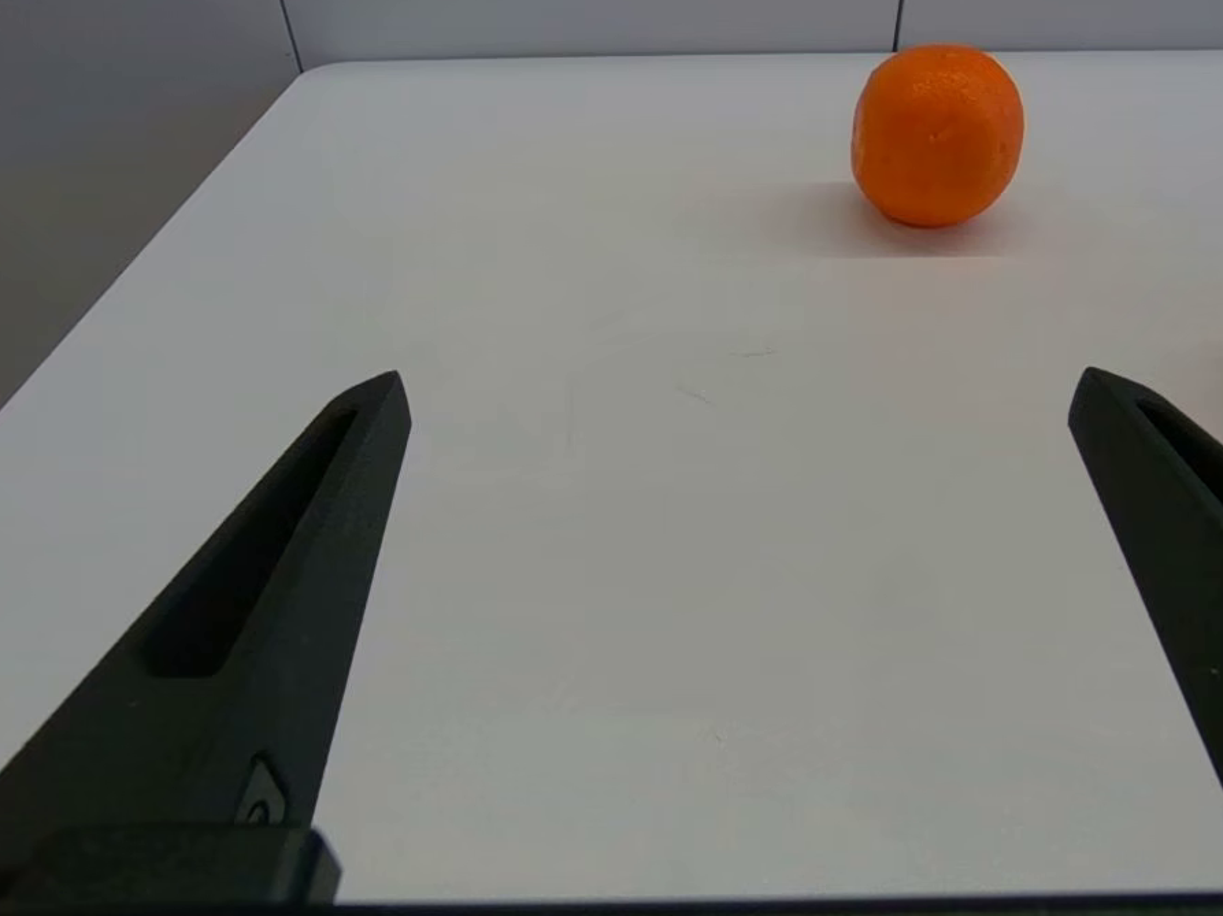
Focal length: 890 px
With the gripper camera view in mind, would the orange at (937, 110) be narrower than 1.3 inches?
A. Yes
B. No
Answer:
B.
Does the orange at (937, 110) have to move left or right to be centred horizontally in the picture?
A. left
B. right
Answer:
A.
